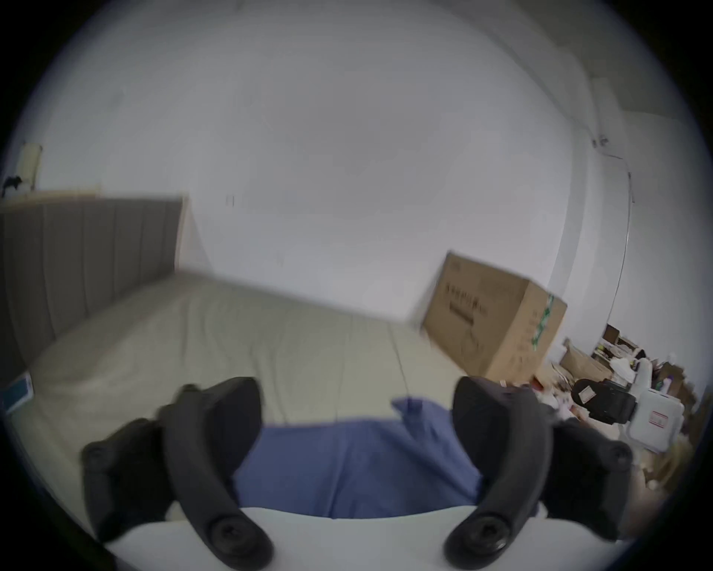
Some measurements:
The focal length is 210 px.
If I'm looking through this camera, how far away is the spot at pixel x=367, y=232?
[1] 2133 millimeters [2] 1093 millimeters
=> [2]
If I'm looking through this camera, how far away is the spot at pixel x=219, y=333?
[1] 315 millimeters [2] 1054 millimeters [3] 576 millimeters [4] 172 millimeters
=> [3]
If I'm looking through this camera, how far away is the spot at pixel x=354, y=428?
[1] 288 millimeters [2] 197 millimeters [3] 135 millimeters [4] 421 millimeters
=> [4]
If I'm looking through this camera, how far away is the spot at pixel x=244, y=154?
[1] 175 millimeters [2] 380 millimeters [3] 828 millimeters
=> [3]
